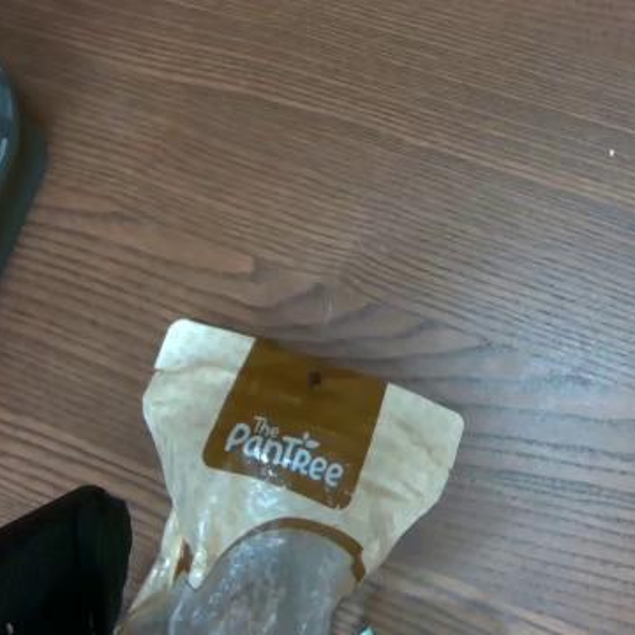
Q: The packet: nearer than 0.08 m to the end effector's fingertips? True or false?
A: false
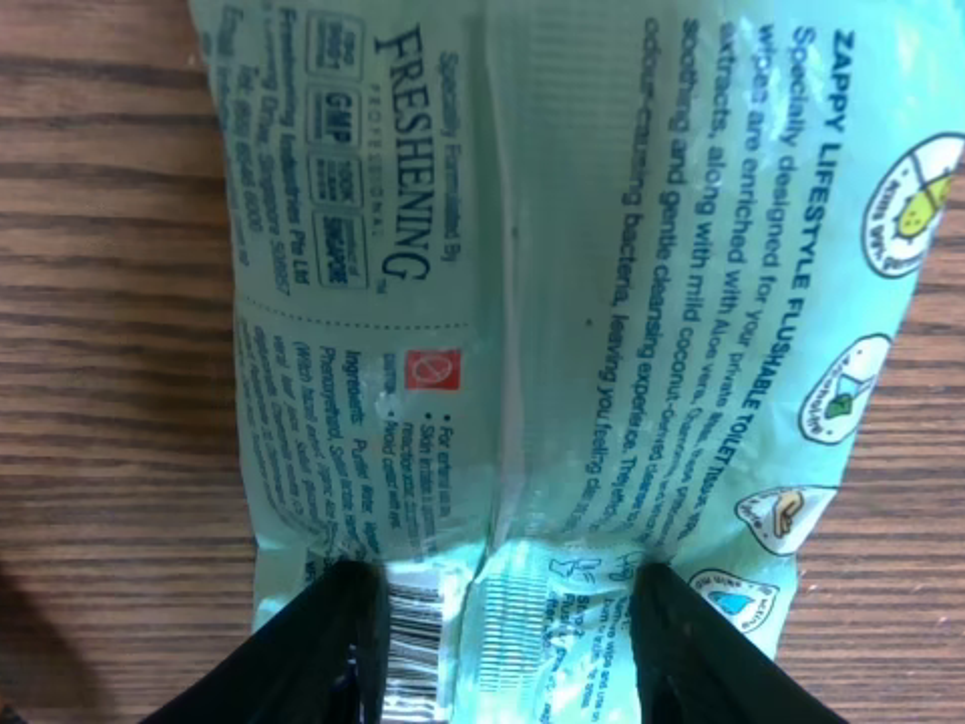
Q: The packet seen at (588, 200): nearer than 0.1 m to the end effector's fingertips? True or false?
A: true
